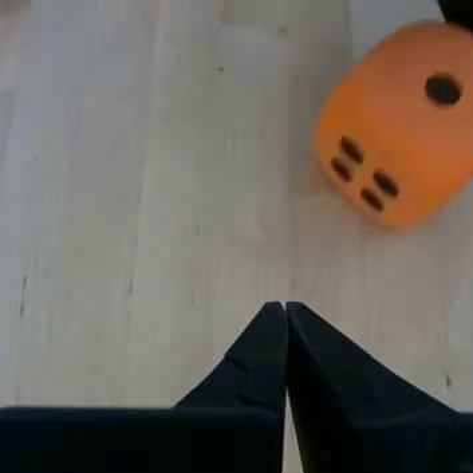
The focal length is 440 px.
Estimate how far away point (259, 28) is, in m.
0.34
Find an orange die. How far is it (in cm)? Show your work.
Pixel: (424, 114)
Opposite edges: (364, 59), (469, 177)
Apparent size = √((469 − 364)² + (177 − 59)²) = 158 px
Real size ≈ 8.5 cm
Distance from the camera = focal length × real size / apparent size = 440 × 8.5 / 158 = 23.7 cm
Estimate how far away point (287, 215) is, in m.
0.30
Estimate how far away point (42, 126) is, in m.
0.31
